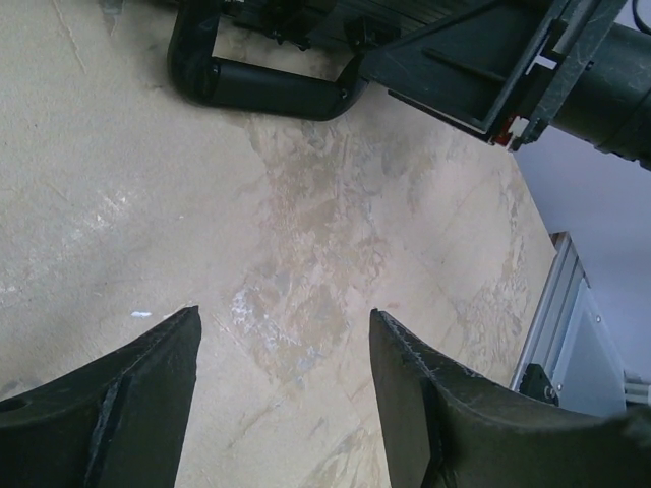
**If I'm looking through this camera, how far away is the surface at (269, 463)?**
25.2 centimetres.

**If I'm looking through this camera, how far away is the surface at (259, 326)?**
25.8 centimetres.

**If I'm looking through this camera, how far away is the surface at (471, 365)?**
40.9 centimetres.

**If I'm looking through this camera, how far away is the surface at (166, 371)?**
10.8 centimetres.

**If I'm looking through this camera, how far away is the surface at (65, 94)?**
19.9 centimetres.

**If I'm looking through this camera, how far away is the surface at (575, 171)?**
52.3 centimetres.

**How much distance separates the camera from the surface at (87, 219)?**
20.0 centimetres.

